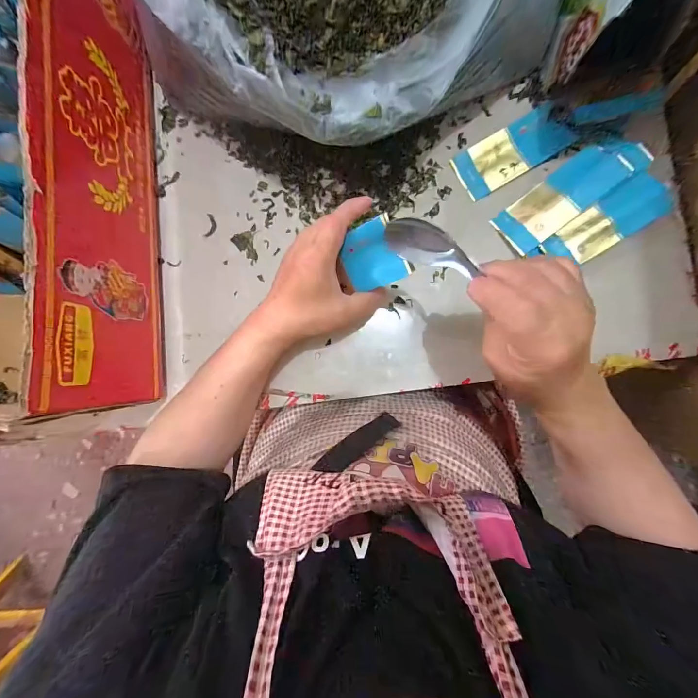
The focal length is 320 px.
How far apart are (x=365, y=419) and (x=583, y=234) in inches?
11.98

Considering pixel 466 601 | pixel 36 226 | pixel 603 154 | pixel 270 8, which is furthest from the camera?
pixel 603 154

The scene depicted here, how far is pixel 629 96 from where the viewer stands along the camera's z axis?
316 mm

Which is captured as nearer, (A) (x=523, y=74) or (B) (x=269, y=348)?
(B) (x=269, y=348)

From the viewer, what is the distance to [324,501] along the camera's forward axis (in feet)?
0.78

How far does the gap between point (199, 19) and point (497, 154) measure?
30.5 centimetres

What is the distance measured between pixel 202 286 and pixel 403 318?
22.8 cm

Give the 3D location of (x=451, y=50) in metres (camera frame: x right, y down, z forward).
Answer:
(0.085, -0.246, 0.266)

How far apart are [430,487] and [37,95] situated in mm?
426

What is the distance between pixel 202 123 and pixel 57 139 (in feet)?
0.58

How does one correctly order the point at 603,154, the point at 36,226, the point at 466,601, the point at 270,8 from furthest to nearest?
the point at 603,154, the point at 270,8, the point at 36,226, the point at 466,601

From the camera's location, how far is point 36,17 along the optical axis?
0.759ft

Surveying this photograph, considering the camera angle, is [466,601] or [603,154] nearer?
[466,601]

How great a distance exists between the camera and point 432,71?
0.27 meters

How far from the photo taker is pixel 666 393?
14.16 inches

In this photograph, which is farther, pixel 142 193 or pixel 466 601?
pixel 142 193

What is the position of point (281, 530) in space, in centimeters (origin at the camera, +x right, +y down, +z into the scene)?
(-4.6, 12.4, 22.0)

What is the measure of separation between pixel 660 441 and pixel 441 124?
1.465 feet

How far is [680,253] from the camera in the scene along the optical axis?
0.35 meters

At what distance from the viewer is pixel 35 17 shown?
23.0 centimetres

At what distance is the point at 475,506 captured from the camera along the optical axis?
0.26 metres

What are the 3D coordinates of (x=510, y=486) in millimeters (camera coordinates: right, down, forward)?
(199, 170, 398)

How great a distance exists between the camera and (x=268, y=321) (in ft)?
0.93
